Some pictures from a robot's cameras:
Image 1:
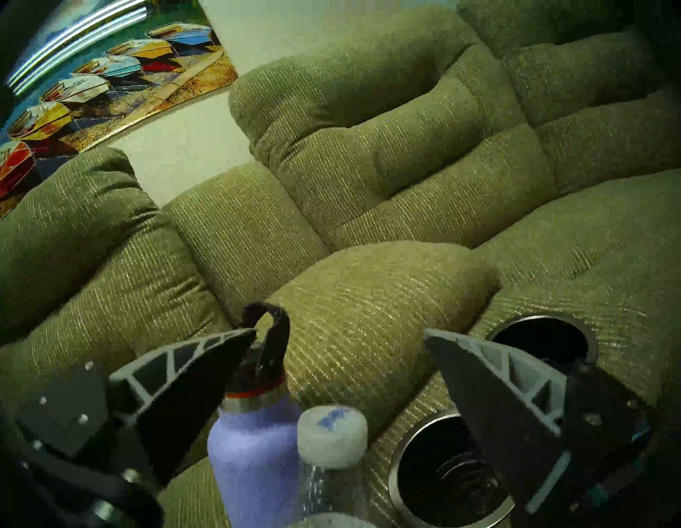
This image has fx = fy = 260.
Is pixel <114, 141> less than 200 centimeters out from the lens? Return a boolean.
true
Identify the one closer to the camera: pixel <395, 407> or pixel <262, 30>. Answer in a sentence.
The nearer one is pixel <395, 407>.
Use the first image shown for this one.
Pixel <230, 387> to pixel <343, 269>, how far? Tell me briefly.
28 centimeters or so.
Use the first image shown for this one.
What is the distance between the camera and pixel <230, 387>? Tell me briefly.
Estimated at 15 centimeters.
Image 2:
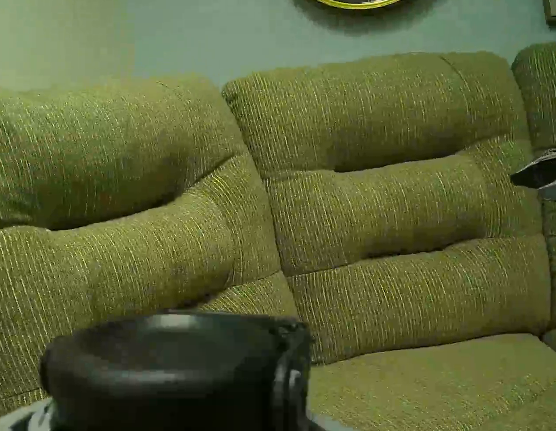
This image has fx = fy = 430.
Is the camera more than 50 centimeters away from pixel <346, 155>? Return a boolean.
true
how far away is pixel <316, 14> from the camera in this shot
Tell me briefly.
Depth: 152 centimeters.
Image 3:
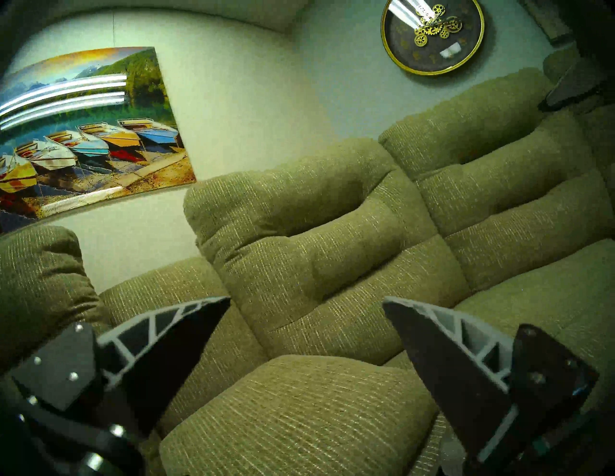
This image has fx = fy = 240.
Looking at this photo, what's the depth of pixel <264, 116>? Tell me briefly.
Close to 133 centimeters.
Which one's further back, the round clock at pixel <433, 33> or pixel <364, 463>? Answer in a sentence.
The round clock at pixel <433, 33> is further.
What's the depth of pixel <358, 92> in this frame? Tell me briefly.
Around 148 centimeters.
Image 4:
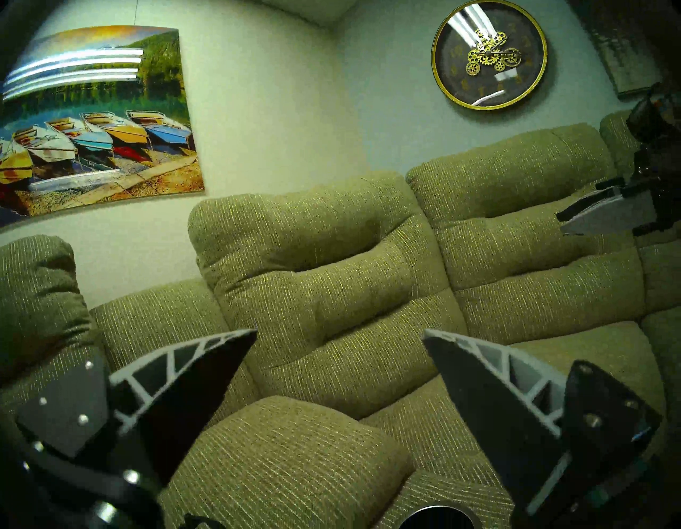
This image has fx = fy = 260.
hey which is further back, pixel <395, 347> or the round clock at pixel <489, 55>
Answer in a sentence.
The more distant is the round clock at pixel <489, 55>.
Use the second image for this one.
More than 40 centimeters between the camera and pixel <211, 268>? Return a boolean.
true
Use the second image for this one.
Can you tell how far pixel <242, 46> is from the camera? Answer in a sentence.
Its depth is about 159 centimeters.
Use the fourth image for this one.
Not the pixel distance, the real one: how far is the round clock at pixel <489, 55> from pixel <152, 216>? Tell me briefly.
Around 165 centimeters, point to point.
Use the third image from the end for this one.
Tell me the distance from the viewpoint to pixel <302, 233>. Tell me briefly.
94 centimeters.
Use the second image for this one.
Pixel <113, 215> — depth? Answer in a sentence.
Its depth is about 72 centimeters.
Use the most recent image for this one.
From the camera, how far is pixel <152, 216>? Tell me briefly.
Somewhere near 84 centimeters.
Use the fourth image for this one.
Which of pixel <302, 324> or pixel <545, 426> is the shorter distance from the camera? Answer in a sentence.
Pixel <545, 426> sits closer.
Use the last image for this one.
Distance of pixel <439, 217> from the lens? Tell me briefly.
Roughly 86 centimeters.
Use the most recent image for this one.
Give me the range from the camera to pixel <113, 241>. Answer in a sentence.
The camera is 74 centimeters from pixel <113, 241>.
